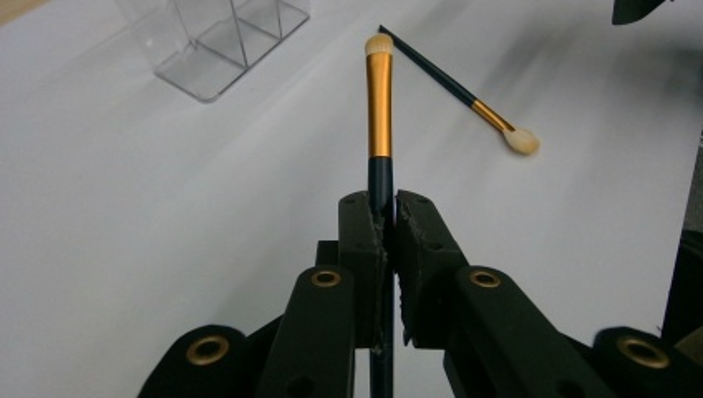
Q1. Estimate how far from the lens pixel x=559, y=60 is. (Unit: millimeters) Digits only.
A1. 297

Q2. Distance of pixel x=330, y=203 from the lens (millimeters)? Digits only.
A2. 226

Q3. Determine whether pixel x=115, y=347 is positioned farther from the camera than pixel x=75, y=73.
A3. no

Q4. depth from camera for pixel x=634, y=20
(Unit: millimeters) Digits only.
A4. 168

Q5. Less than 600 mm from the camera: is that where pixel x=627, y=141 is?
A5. yes

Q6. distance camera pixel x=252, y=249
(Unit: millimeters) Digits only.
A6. 210

